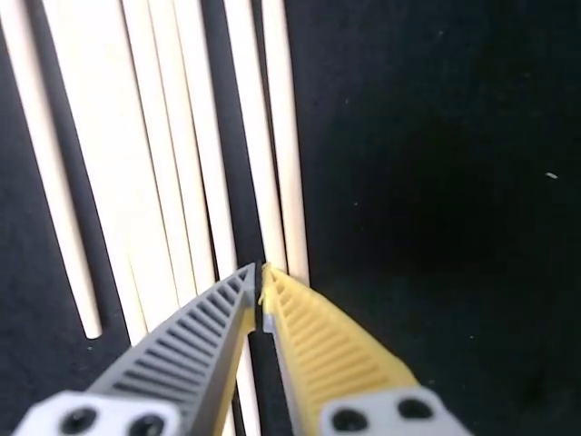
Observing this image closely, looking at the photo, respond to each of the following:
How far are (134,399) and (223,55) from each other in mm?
76

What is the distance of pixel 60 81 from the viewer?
102 millimetres

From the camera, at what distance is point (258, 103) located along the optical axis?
102 mm

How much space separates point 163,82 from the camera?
0.334 ft

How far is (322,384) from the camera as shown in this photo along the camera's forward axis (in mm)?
85

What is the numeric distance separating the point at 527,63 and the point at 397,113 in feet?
0.10

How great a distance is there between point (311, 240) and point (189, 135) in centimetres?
4.4

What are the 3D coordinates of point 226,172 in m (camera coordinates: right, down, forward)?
(-0.014, -0.011, 0.110)

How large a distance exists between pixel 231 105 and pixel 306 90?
0.062 ft

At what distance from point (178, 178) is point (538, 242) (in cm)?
10.2

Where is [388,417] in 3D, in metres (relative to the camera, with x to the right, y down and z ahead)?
(0.019, 0.035, 0.071)

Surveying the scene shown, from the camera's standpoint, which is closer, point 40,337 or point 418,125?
point 418,125

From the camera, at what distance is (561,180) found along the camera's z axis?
108mm

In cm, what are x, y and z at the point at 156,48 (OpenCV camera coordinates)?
(-3.0, -4.0, 10.0)

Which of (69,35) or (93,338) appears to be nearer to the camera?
(69,35)

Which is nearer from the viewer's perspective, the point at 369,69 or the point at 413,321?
the point at 369,69

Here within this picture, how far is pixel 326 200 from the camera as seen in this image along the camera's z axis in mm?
112

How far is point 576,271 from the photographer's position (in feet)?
0.39

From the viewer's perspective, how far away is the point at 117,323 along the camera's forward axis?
0.13 metres

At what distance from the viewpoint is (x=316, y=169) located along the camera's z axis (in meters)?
0.11
